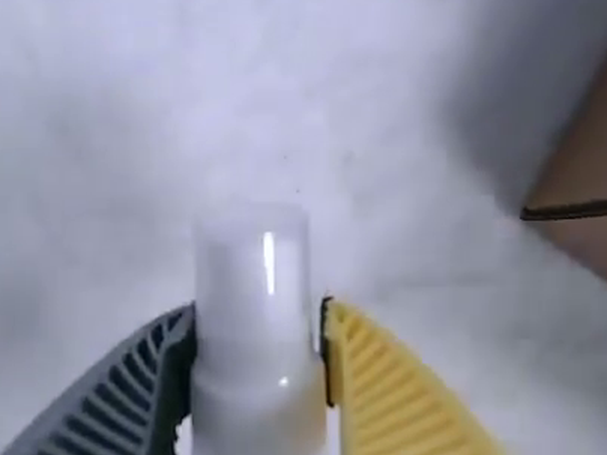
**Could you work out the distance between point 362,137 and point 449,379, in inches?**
2.7 in.

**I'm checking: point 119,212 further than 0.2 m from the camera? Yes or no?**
No.

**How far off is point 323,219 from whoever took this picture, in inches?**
6.9 in.

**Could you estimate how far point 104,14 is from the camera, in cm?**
16.8 cm.

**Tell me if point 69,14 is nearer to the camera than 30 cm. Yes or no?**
Yes.

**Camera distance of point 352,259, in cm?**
17.6 cm.

